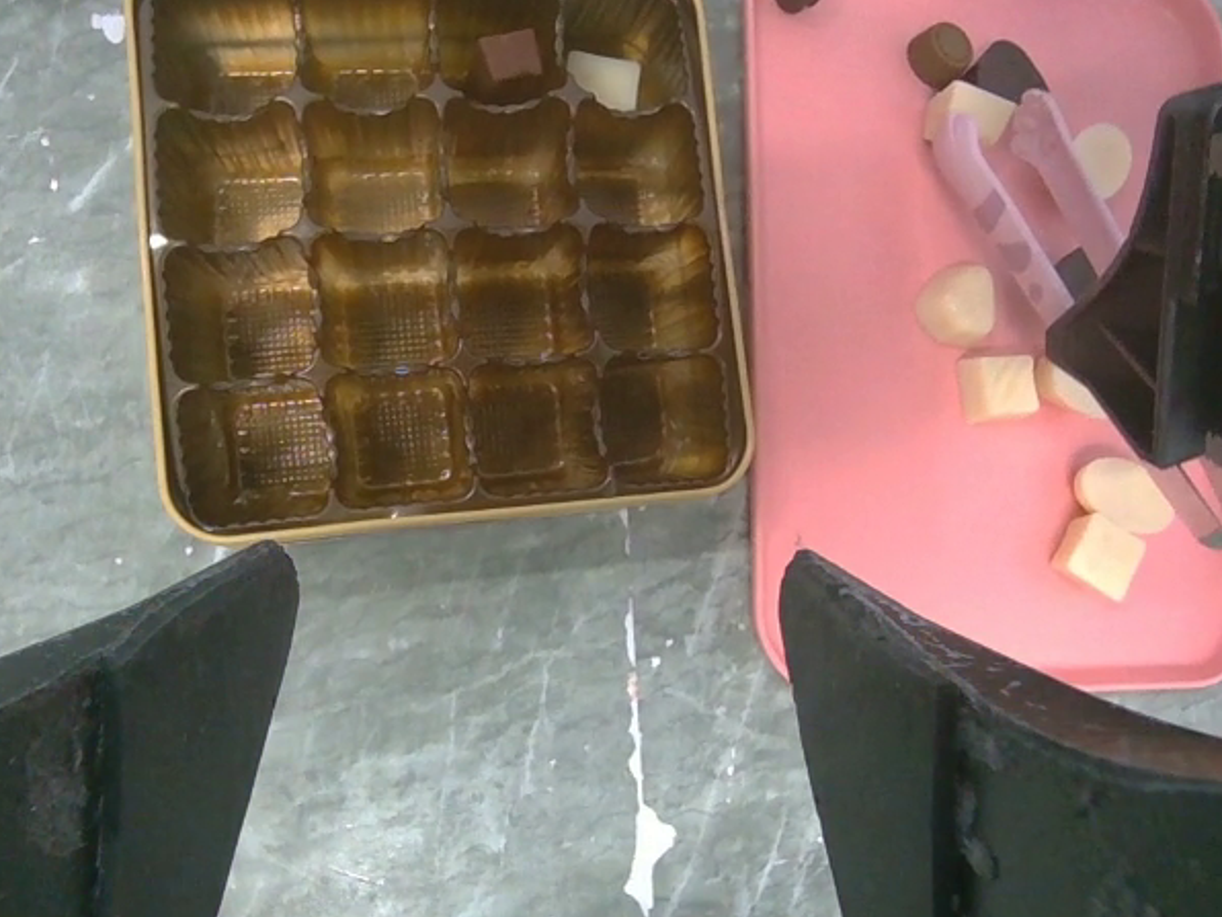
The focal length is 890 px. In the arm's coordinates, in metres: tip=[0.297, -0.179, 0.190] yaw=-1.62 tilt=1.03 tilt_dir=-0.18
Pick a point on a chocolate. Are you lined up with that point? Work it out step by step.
Chocolate: at (938, 52)
Spot straight below the gripper: (443, 565)
Error right in the picture ≈ 0.189 m
Error up in the picture ≈ 0.209 m
Picture right, in the arm's axes = (cos(yaw), sin(yaw)) = (cos(-1.62), sin(-1.62)) = (-0.049, -0.999)
Picture up, in the arm's axes = (-sin(yaw), cos(yaw)) = (0.999, -0.049)
Move = error right × picture right + error up × picture up = 0.189 × (-0.049, -0.999) + 0.209 × (0.999, -0.049) = (0.200, -0.199) m
Goal = tip + move = (0.297, -0.179) + (0.200, -0.199) = (0.497, -0.378) m
Length of the move = √(0.200² + (-0.199)²) = 0.282 m
Lined up (within 0.02 m)? 0.282 ≥ 0.02, so no
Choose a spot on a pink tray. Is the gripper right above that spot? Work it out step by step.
Pink tray: at (925, 497)
Spot straight below the gripper: (443, 565)
Error right in the picture ≈ 0.189 m
Error up in the picture ≈ 0.029 m
Picture right, in the arm's axes = (cos(yaw), sin(yaw)) = (cos(-1.62), sin(-1.62)) = (-0.049, -0.999)
Picture up, in the arm's axes = (-sin(yaw), cos(yaw)) = (0.999, -0.049)
Move = error right × picture right + error up × picture up = 0.189 × (-0.049, -0.999) + 0.029 × (0.999, -0.049) = (0.020, -0.190) m
Goal = tip + move = (0.297, -0.179) + (0.020, -0.190) = (0.317, -0.369) m
Length of the move = √(0.020² + (-0.190)²) = 0.191 m
Lined up (within 0.02 m)? 0.191 ≥ 0.02, so no
